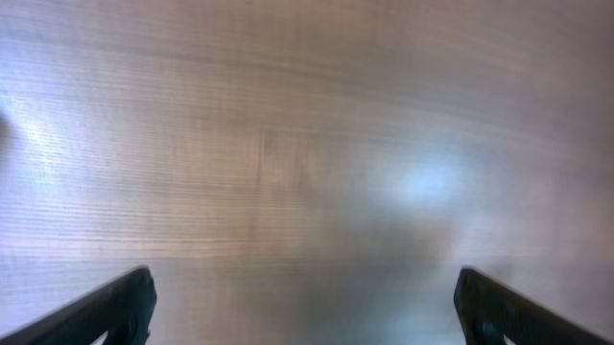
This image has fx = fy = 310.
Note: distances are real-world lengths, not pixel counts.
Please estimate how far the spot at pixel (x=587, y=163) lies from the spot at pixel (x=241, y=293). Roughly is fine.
454 mm
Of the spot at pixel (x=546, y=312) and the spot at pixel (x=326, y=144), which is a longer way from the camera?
The spot at pixel (x=326, y=144)
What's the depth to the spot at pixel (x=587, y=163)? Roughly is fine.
398 mm
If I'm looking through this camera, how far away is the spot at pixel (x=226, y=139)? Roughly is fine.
239 mm
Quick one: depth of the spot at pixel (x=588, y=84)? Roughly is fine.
398 mm
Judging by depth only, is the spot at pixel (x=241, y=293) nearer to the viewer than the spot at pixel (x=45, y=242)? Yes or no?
No
